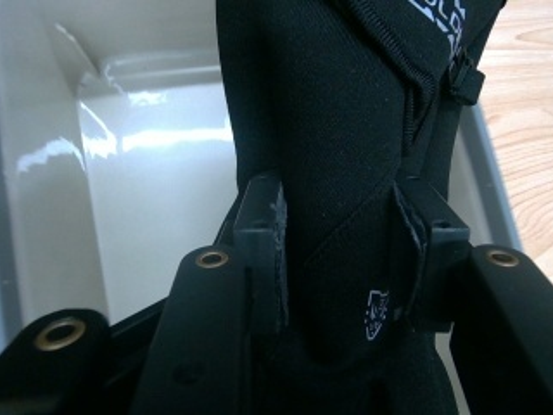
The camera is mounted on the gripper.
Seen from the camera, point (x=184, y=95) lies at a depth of 235 millimeters.
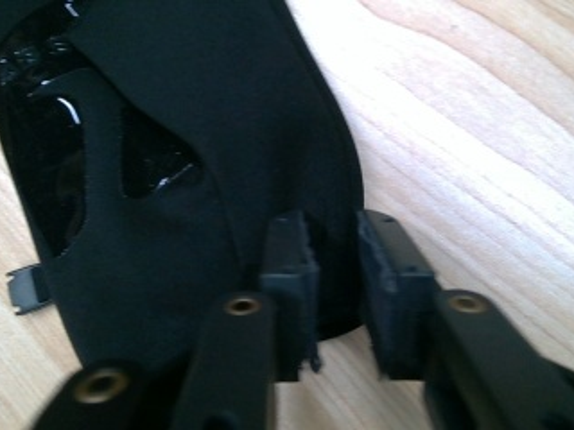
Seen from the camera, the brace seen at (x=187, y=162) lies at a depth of 92 millimeters.
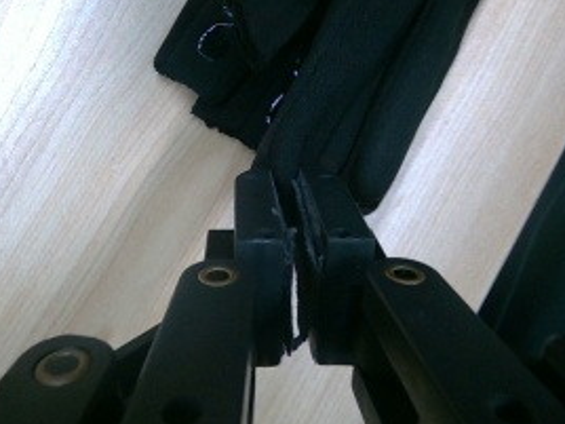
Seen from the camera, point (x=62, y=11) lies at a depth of 155 millimeters.
